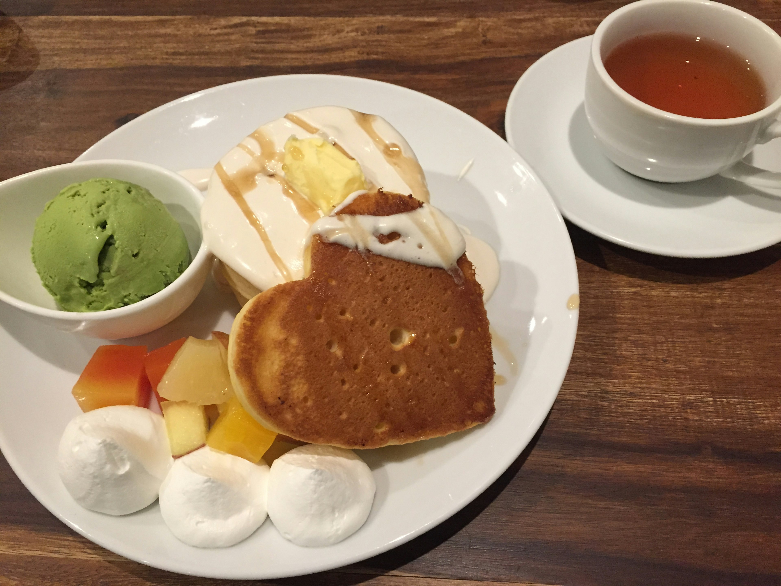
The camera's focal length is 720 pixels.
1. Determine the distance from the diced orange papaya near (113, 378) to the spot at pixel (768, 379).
About 29.6 centimeters.
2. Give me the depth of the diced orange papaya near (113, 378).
About 30.7 centimeters.
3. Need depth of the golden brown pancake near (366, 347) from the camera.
About 30.1 centimeters.
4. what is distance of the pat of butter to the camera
About 31.8 centimeters.
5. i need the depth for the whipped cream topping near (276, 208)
About 31.7 centimeters.
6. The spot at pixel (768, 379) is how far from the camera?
About 33.7 centimeters.
